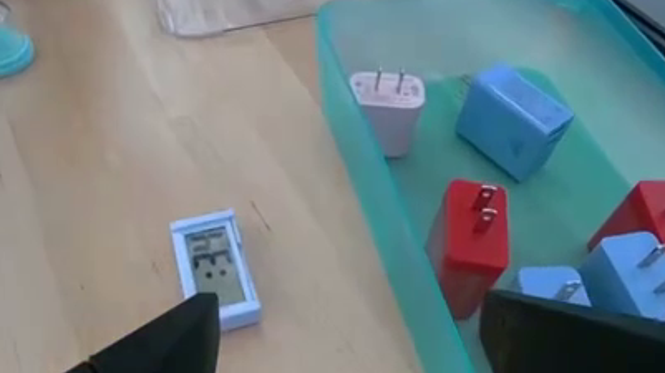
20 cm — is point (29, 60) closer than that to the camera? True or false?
false
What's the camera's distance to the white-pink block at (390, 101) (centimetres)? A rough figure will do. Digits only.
31
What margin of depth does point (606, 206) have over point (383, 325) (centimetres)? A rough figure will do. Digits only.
6
